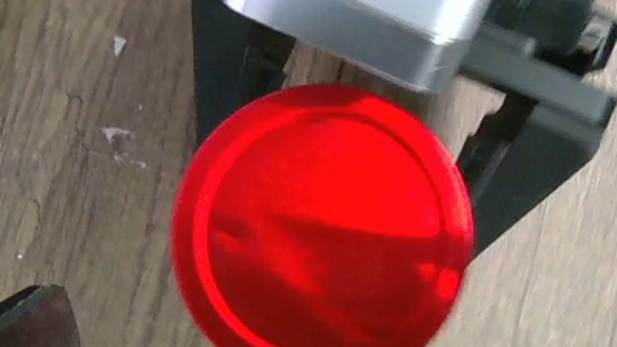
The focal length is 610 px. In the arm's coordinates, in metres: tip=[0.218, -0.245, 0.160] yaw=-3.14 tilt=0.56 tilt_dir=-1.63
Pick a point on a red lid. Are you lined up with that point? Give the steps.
Red lid: at (323, 236)
Spot straight below the gripper: (351, 285)
Gap right in the image ~ -0.006 m
Gap up in the image ~ 0.010 m
Image right, in the arm's axes = (cos(yaw), sin(yaw)) = (cos(-3.14), sin(-3.14)) = (-1.000, -0.002)
Image up, in the arm's axes = (-sin(yaw), cos(yaw)) = (0.002, -1.000)
Move = gap right * image right + gap up * image up = -0.006 * (-1.000, -0.002) + 0.010 * (0.002, -1.000) = (0.006, -0.010) m
Target = tip + move = (0.218, -0.245) + (0.006, -0.010) = (0.224, -0.255) m
Length of the move = sqrt(0.006**2 + (-0.010)**2) = 0.012 m
Lined up (within 0.02 m)? 0.012 < 0.02, so yes
